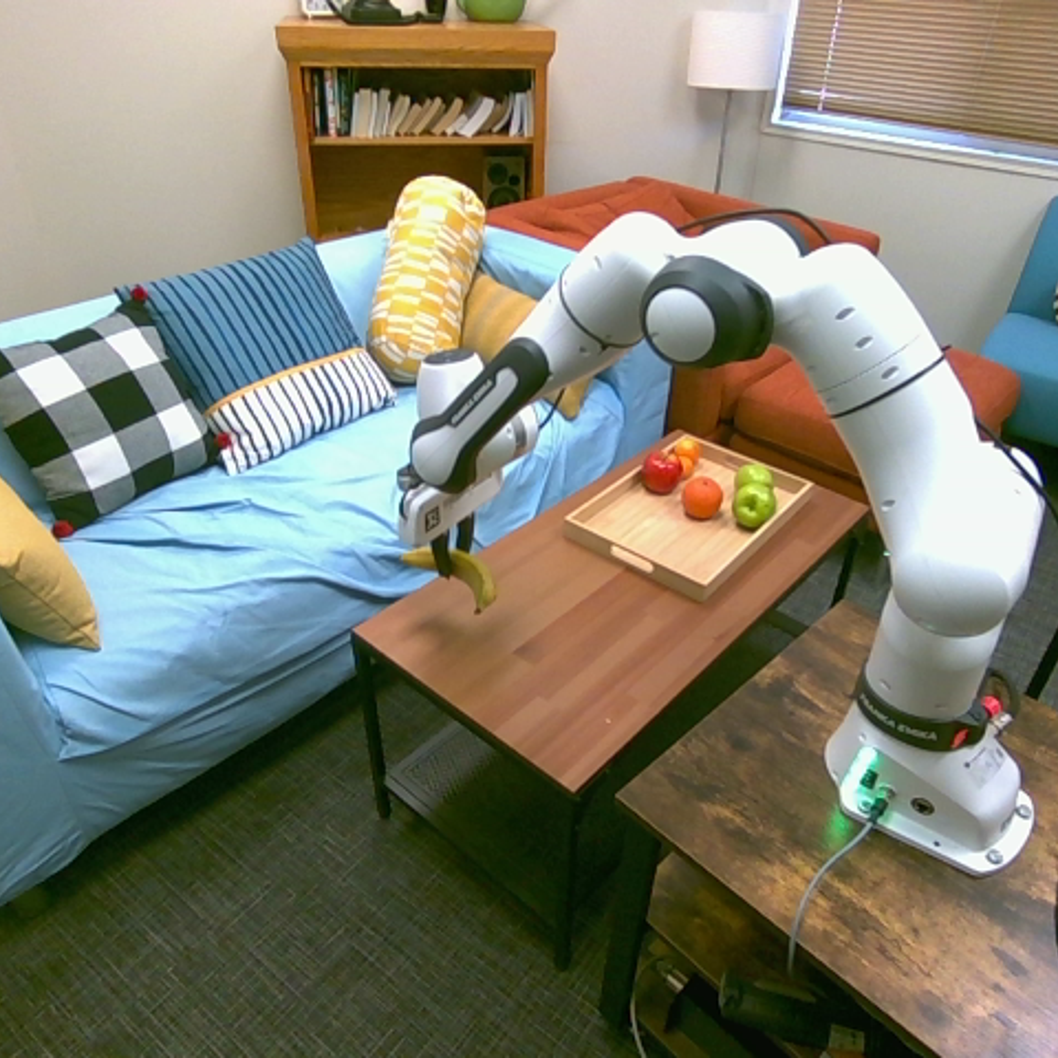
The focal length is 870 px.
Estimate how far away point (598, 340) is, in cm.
94.0
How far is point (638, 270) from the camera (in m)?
0.875
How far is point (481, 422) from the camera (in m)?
1.013
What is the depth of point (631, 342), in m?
0.945
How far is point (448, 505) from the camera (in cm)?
124.5
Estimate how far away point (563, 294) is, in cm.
94.0
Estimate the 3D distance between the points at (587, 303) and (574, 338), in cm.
4.2
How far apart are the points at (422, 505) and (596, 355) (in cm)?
35.7
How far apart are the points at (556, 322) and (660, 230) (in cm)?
14.4
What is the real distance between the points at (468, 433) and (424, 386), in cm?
15.3
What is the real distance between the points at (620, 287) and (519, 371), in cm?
14.7
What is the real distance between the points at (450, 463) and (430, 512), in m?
0.177
